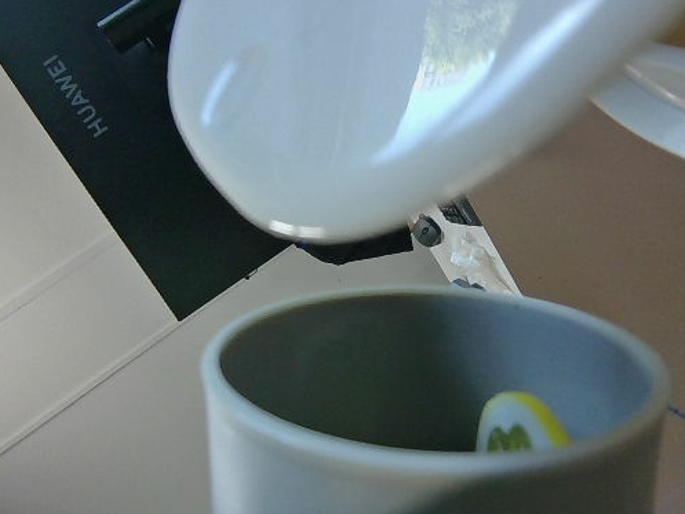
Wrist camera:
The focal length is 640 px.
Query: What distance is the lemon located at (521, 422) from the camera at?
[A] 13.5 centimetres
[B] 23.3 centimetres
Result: [A]
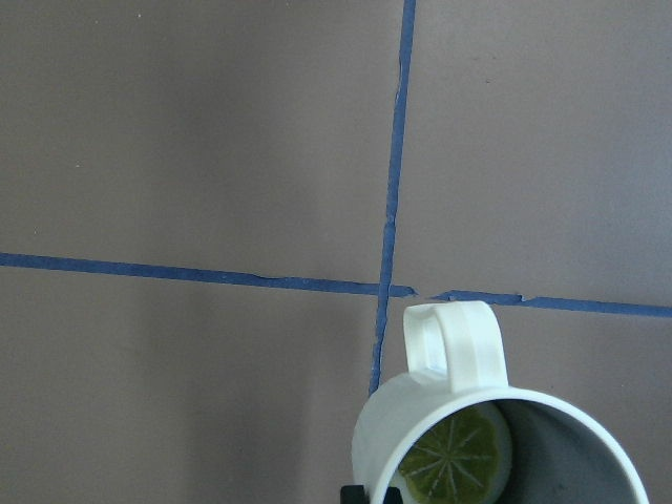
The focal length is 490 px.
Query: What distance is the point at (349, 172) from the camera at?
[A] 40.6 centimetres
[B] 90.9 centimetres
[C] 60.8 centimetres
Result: [A]
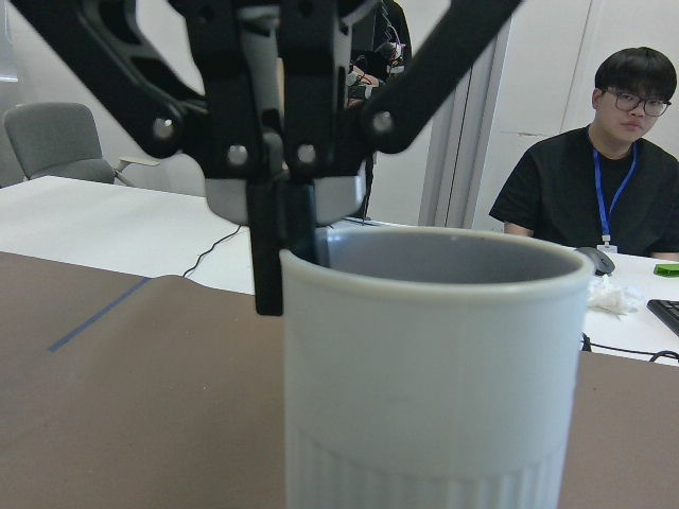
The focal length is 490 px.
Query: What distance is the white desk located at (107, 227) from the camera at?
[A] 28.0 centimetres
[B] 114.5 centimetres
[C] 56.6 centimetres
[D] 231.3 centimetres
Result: [B]
